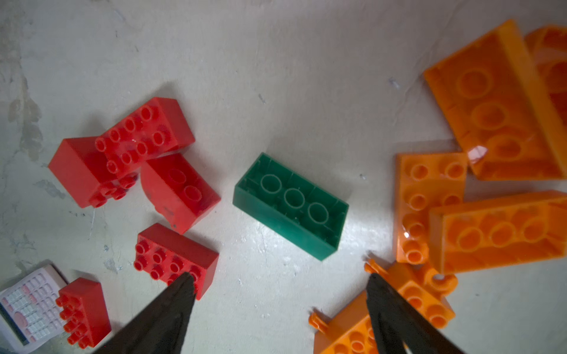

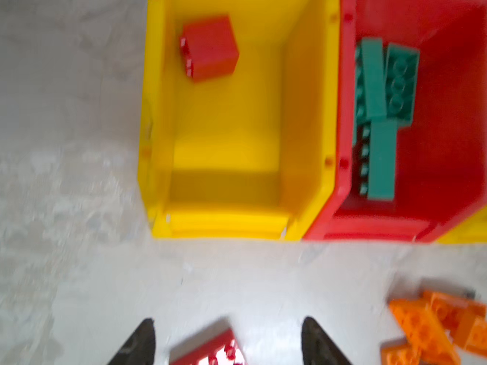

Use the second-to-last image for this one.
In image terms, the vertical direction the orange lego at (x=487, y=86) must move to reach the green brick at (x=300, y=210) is down.
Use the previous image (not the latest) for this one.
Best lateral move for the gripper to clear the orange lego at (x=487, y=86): left.
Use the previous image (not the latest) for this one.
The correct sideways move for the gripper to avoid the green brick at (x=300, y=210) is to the left.
